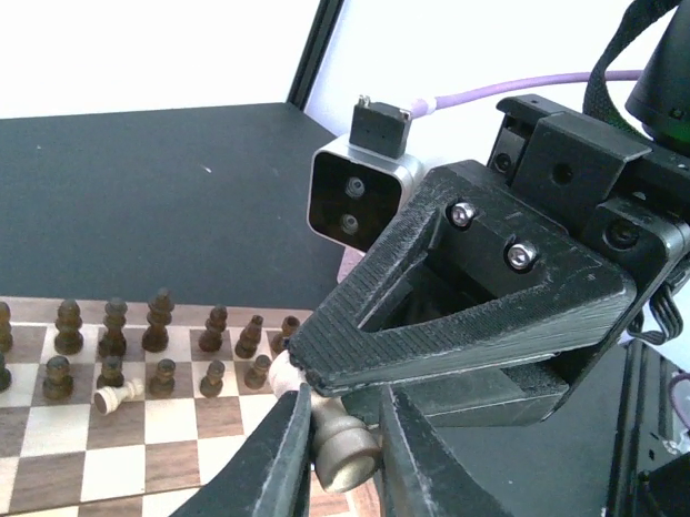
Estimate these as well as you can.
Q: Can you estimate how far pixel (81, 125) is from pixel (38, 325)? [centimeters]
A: Approximately 32.5 cm.
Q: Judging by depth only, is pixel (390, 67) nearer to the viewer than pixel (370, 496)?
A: No.
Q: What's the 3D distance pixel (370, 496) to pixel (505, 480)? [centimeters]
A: Approximately 14.9 cm.
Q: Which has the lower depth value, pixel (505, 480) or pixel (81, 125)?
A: Pixel (505, 480).
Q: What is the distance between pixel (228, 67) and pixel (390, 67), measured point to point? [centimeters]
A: Approximately 27.4 cm.
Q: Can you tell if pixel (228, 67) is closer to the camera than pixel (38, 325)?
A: No.
